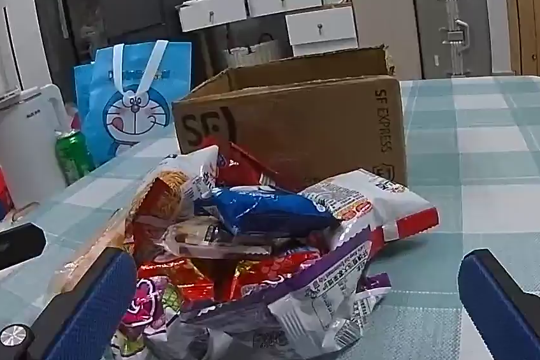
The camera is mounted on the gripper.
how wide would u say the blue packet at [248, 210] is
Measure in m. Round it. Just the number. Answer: 0.03
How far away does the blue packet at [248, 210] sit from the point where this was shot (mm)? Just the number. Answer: 224
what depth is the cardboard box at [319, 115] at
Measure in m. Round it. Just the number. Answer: 0.34
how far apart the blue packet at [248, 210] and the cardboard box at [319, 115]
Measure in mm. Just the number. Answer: 144
